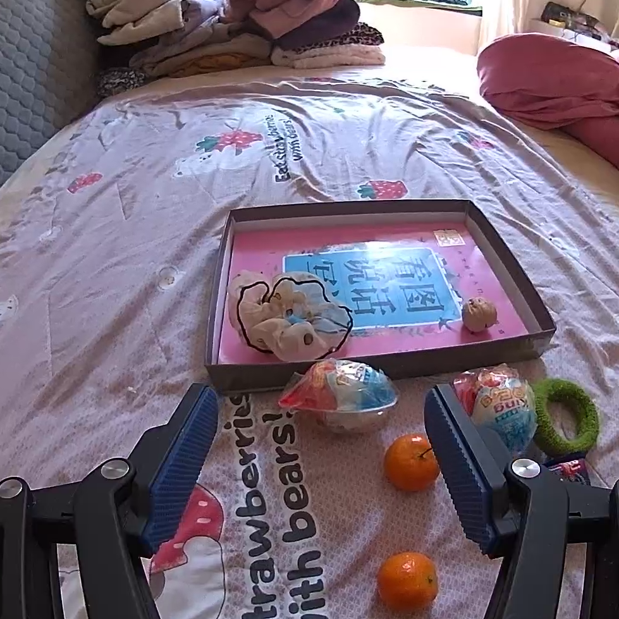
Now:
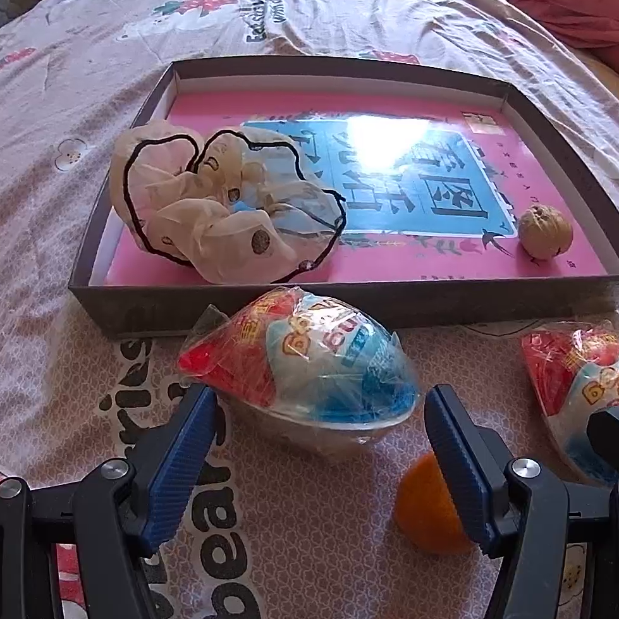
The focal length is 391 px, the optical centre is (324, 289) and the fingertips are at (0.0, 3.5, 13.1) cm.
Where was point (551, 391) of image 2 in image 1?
[467, 404]
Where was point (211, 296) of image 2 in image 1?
[286, 367]
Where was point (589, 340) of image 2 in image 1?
[486, 375]
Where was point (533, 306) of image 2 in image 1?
[470, 361]
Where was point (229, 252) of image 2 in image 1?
[293, 345]
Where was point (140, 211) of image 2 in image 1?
[246, 326]
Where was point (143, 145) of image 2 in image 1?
[243, 290]
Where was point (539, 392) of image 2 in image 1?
[463, 404]
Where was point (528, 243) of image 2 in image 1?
[467, 323]
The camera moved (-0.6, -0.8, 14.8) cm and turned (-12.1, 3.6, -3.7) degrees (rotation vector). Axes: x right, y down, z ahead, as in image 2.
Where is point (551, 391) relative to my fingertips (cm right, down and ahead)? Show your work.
In image 1: (467, 404)
Lens distortion: too large to triangulate
Depth ≈ 13.3 cm
Right of the camera ≈ 9.0 cm
Down from the camera ≈ 4.1 cm
Offset = (right, down, depth) - fingertips = (9.0, 4.1, 13.3) - (0.0, 3.5, 13.1) = (9.0, 0.6, 0.2) cm
Is that point where the fingertips would close? no
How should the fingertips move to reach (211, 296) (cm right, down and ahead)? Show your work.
In image 1: (286, 367)
Lens distortion: small
Corrected for the turn = (286, 367) rotated by (12.1, -3.6, 3.7) degrees = (260, 280)
Disparity in x = 260 - 211 = 49 px
Pixels from centre = 260 - 324 = -64 px
Depth = (focal length * move right - pixels from centre * move ahead) / disparity = (391 * (-0.6) - (-64) * 14.8) / 49 = (-234.6 - (-947.2)) / 49 = 712.6 / 49 = 14.5 cm
Right of the camera = (x - centre x) * depth / focal length = (211 - 324) * 14.5 / 391 = -4.2 cm
Down from the camera = (y - centre y) * depth / focal length = (296 - 289) * 14.5 / 391 = 0.3 cm
Offset = (right, down, depth) - fingertips = (-4.2, 0.3, 14.5) - (0.0, 3.5, 13.1) = (-4.2, -3.2, 1.4) cm
Is that point where the fingertips would close? no
